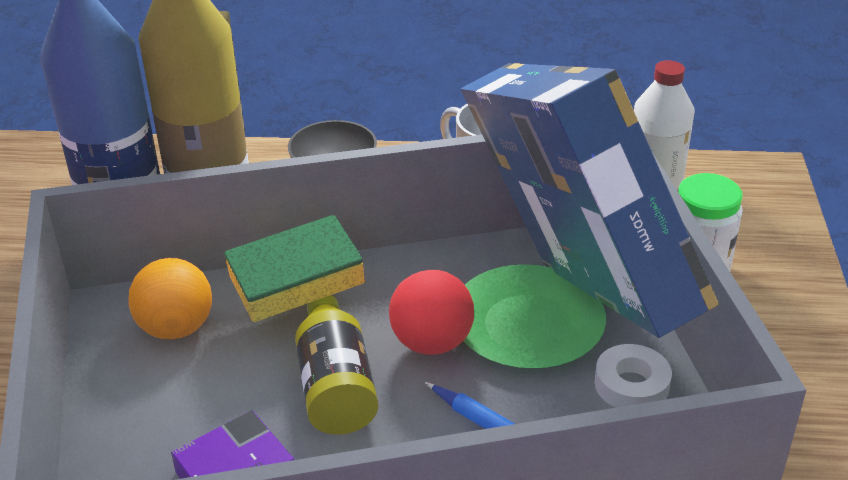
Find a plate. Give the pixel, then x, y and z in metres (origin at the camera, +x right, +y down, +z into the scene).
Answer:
[532, 317], at (0.105, 0.075, 1.096)

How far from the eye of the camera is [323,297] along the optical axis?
41.63 inches

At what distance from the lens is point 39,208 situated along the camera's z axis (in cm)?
105.7

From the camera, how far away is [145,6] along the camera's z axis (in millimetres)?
3039

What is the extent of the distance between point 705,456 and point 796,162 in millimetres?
541

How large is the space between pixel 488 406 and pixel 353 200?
267 millimetres

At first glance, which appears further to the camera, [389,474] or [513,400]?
[513,400]

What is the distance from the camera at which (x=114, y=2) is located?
3060mm

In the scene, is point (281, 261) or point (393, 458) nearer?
point (393, 458)

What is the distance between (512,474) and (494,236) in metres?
0.395

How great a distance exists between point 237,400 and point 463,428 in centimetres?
20.6

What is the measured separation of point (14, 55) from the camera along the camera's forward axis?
283.6cm

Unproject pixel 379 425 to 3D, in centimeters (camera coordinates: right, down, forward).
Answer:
(-3.9, 16.3, 99.5)

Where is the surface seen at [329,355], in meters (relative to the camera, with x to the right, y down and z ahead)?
(-0.082, 0.100, 0.977)

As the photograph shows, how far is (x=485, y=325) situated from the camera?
1.088 meters

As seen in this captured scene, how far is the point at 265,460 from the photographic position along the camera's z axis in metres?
0.929

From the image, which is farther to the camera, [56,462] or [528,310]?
[528,310]

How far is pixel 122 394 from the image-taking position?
1.028 meters
